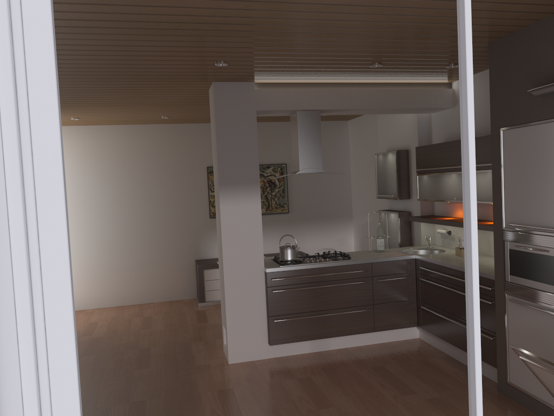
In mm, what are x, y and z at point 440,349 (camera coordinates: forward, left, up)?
(4716, -1609, -1385)

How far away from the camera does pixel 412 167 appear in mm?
5736

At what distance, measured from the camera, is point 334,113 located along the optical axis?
510 centimetres

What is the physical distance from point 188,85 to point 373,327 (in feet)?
9.96

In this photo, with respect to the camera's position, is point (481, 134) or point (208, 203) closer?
point (481, 134)

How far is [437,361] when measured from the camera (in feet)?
14.6

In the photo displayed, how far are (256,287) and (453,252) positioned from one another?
82.7 inches

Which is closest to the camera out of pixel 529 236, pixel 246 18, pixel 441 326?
pixel 246 18

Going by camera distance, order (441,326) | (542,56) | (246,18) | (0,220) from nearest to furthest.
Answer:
(0,220)
(246,18)
(542,56)
(441,326)

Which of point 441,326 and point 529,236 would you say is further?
point 441,326

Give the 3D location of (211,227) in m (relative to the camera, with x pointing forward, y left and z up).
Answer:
(7.49, 1.03, -0.30)

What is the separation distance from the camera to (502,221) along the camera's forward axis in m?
3.61

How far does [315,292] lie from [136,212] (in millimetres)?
3594

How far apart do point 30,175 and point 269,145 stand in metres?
6.69

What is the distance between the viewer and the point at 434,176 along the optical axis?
5000mm

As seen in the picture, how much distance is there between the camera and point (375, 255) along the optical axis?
5069 mm

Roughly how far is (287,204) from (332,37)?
4.59 meters

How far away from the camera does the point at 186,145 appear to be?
735cm

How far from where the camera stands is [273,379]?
13.9 feet

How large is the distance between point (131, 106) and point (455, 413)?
4.54 meters

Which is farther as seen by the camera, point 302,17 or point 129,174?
point 129,174

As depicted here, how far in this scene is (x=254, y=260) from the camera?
467cm

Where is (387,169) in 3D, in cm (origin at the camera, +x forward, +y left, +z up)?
(604, -139, 48)
